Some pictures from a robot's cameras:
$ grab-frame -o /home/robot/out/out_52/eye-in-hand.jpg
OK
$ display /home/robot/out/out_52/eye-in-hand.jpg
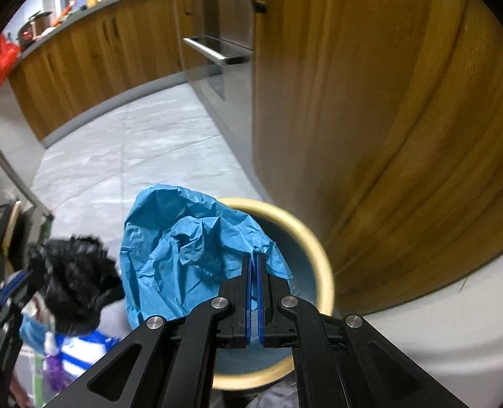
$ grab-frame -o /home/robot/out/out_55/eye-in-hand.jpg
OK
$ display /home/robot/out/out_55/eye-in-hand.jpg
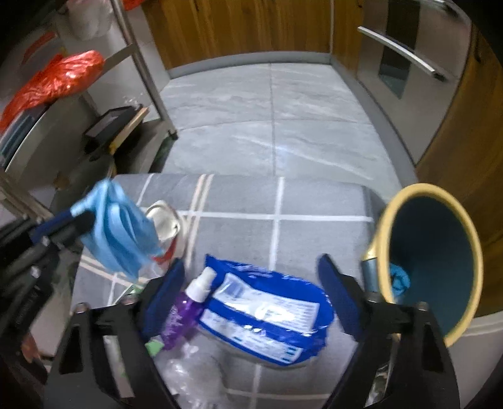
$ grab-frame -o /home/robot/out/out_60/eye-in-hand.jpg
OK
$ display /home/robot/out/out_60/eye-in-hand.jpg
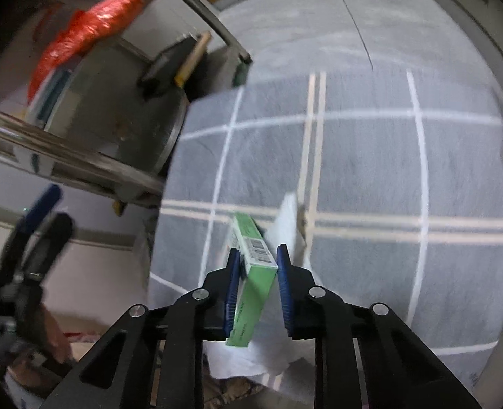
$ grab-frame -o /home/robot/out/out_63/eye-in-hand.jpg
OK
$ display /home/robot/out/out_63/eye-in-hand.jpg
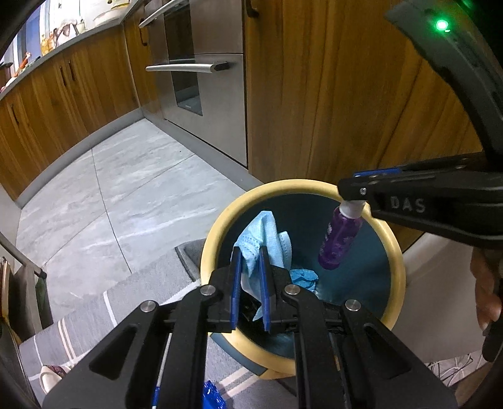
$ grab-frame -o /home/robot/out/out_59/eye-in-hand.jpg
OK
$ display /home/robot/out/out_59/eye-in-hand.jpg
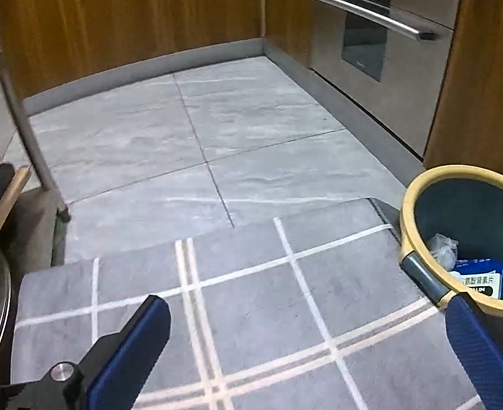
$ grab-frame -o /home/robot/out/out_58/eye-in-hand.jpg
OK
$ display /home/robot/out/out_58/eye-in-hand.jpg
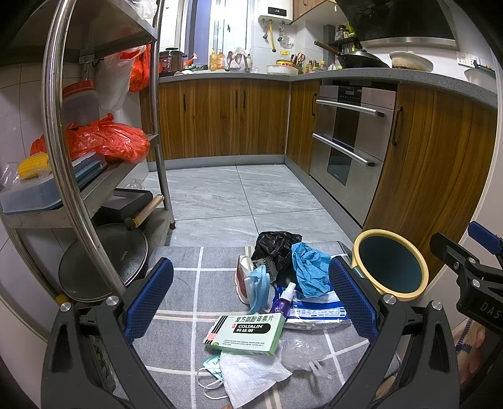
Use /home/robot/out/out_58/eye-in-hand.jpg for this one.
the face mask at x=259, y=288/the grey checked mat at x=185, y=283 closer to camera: face mask
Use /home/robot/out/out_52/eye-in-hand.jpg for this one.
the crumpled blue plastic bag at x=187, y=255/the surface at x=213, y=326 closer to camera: surface at x=213, y=326
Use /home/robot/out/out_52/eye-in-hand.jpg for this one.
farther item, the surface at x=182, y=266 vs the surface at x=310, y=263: surface at x=310, y=263
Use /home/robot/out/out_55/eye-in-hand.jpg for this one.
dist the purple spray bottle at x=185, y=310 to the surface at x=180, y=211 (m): 0.160
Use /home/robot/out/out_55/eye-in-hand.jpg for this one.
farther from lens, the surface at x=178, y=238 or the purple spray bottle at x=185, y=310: surface at x=178, y=238
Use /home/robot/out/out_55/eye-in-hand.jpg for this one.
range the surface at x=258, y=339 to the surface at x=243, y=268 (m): 0.088
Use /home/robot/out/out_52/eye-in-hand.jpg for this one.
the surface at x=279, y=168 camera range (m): 0.414
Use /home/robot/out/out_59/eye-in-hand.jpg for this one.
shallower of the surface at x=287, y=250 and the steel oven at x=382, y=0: surface at x=287, y=250
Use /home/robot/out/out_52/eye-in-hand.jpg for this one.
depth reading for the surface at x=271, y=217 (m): 0.298
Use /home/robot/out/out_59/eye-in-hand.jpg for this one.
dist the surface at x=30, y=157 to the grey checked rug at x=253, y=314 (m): 0.645
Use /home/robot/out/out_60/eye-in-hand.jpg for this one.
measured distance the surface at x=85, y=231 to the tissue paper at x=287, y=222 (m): 0.649
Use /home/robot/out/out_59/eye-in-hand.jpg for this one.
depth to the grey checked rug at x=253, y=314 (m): 0.355
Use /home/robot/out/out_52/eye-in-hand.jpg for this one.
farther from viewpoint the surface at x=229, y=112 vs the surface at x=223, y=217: surface at x=229, y=112
